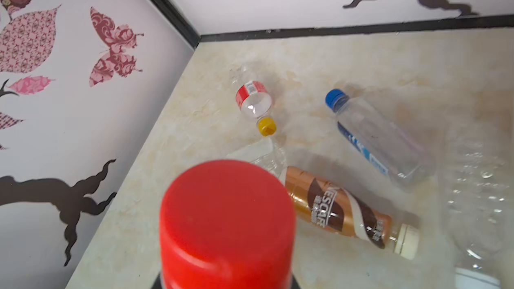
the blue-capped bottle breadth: 54 mm
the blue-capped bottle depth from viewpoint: 326 mm
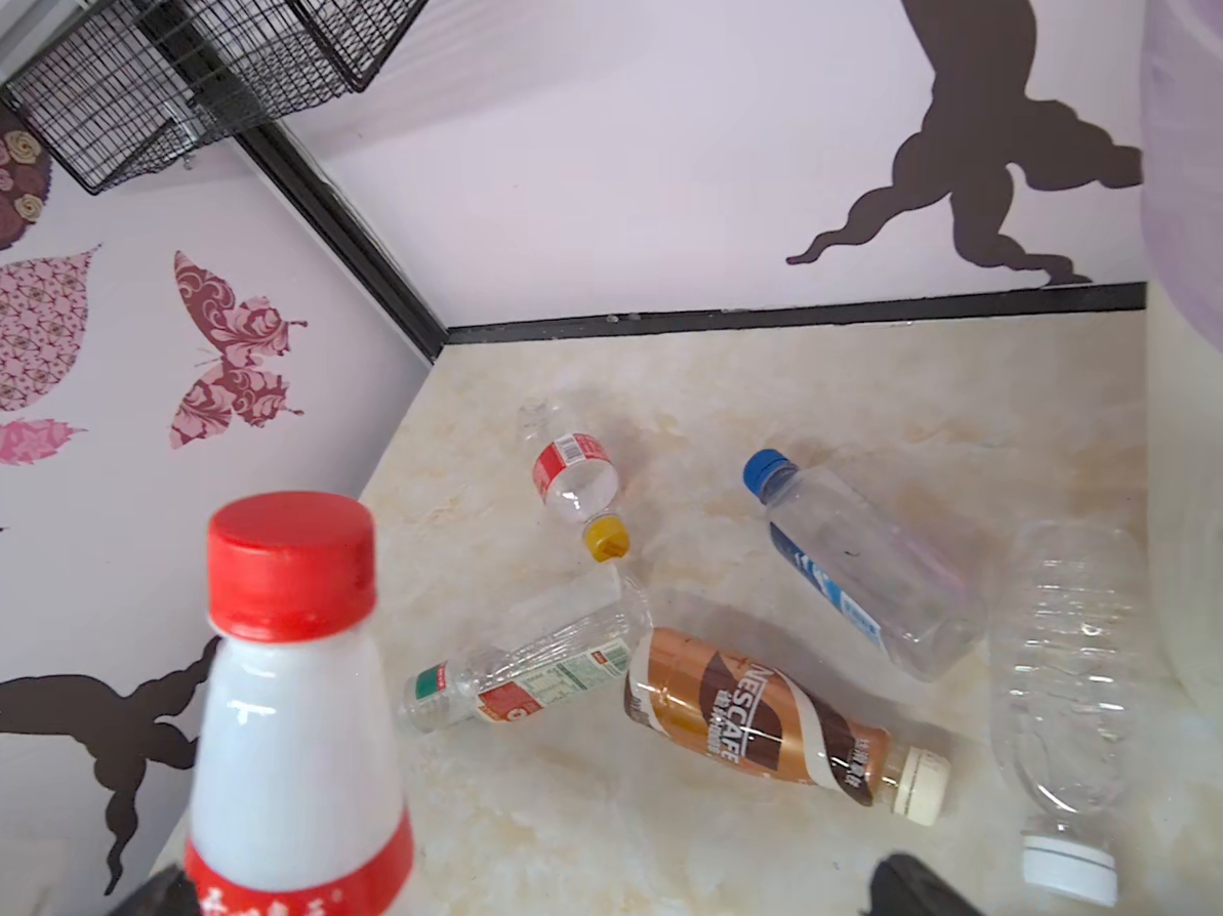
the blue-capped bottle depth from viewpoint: 365 mm
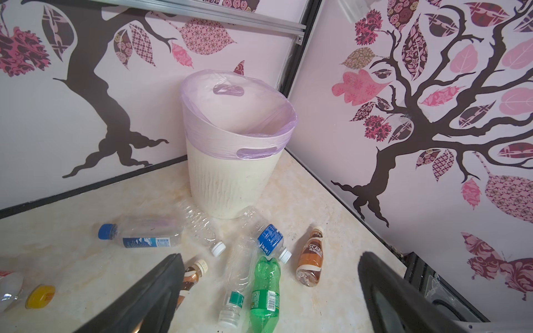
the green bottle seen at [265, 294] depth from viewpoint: 390 mm
